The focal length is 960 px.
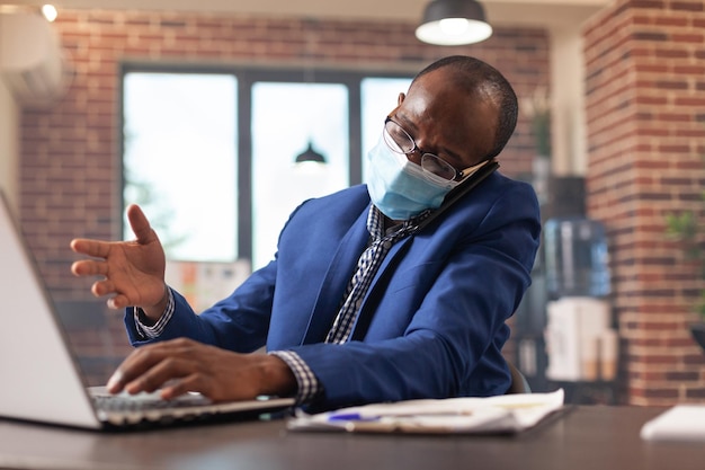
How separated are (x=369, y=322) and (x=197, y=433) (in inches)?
24.3

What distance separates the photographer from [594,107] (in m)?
6.30

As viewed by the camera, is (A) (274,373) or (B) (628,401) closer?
(A) (274,373)

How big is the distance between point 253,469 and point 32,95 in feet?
22.3

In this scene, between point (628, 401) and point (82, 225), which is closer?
point (628, 401)

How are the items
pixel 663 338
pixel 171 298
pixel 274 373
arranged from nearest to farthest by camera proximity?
pixel 274 373 → pixel 171 298 → pixel 663 338

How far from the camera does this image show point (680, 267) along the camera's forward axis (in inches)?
222

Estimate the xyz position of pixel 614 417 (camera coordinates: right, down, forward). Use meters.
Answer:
(0.29, 0.20, 1.07)

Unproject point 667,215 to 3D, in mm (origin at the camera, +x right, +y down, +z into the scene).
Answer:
(1850, -113, 5629)

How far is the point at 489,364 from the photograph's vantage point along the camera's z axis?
1.47 metres

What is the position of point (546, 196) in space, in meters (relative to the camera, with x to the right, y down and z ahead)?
(1.33, -0.26, 6.54)

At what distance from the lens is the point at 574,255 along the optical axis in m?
6.22

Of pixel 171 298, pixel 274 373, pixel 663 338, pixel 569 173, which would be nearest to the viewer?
pixel 274 373

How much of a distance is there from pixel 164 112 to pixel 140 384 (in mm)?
6708

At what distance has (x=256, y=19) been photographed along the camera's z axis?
7.54m

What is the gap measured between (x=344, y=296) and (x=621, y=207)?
15.3 feet

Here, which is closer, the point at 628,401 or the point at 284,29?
the point at 628,401

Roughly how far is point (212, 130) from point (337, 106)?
1.00 metres

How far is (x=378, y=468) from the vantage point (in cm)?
71

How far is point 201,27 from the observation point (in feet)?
24.4

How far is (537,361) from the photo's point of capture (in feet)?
20.7

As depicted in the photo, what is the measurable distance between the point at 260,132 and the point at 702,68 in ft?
10.9

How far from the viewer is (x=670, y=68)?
18.8ft
